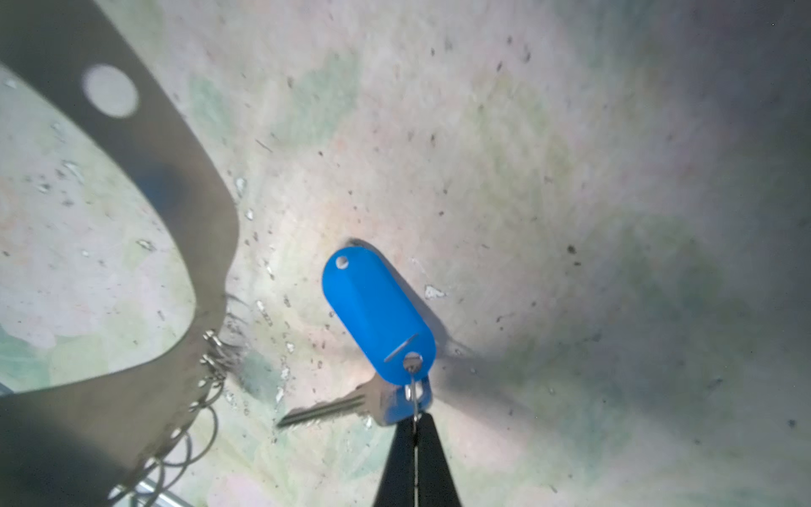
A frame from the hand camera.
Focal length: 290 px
gripper approach offset of the key (cm)	2.2
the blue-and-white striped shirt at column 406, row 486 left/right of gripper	not in the image
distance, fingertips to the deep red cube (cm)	deep red cube not found
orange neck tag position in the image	not in the image
